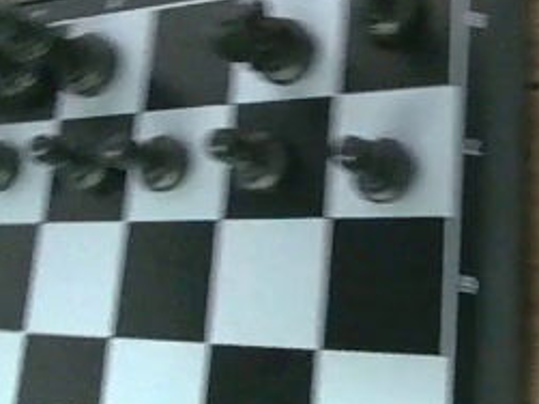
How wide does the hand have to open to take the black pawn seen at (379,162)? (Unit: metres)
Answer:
0.014 m
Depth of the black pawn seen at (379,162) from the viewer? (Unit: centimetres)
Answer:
19.5 cm
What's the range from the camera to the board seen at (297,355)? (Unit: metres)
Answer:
0.201 m
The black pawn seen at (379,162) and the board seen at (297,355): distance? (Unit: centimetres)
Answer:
5.1 cm
